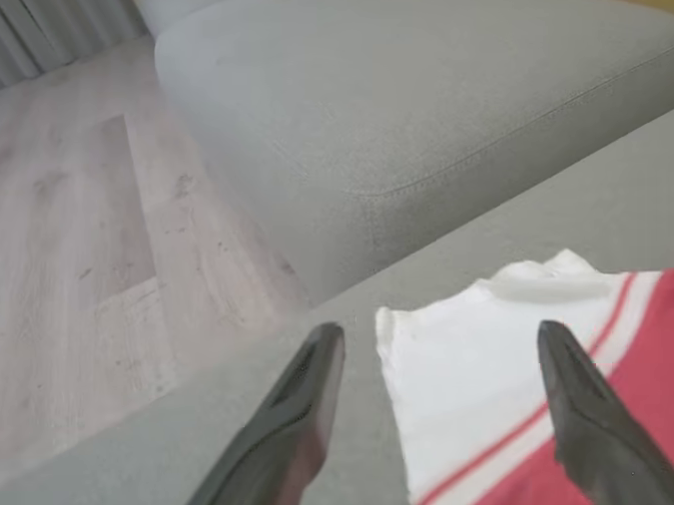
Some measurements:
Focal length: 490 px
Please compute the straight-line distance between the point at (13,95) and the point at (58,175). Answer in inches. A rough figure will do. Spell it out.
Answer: fifty-eight inches
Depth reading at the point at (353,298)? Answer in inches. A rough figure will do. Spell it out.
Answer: twelve inches
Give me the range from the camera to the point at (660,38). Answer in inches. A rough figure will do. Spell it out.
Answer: twenty-one inches
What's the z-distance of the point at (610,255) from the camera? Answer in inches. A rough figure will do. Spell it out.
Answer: ten inches
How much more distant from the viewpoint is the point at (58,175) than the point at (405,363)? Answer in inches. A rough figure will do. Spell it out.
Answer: fifty-nine inches
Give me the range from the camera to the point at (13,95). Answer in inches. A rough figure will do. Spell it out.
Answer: one hundred twelve inches
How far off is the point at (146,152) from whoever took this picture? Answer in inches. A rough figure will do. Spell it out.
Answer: sixty-six inches
